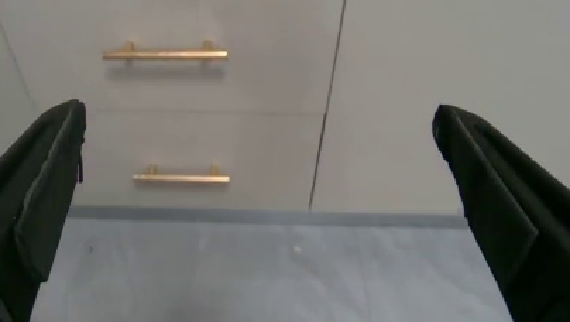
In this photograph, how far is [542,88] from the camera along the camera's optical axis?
2.111 feet

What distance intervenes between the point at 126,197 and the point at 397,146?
1.497 feet

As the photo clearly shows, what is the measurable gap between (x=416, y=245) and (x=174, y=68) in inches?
21.72

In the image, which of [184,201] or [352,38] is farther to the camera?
[184,201]

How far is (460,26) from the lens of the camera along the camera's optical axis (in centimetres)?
55.5

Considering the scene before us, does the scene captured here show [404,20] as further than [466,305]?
No

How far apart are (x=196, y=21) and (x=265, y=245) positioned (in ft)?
1.531

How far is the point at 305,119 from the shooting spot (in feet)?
2.153

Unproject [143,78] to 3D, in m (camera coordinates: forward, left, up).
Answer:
(0.581, 0.186, 0.108)

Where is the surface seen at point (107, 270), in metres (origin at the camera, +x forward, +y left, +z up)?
(0.824, 0.325, -0.200)

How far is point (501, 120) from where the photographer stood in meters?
0.684

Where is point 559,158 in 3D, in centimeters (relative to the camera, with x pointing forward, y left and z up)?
(76.3, -41.8, 0.5)

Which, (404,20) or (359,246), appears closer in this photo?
(404,20)

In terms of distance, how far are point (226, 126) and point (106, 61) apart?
189 mm

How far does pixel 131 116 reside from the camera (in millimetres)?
633

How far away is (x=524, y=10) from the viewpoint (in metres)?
0.546

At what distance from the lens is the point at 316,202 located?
0.813 metres

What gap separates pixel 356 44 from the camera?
0.564 m

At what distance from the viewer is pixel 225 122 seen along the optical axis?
65.2 cm

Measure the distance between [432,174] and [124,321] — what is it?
56.2 cm

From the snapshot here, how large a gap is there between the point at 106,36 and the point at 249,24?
0.174 metres
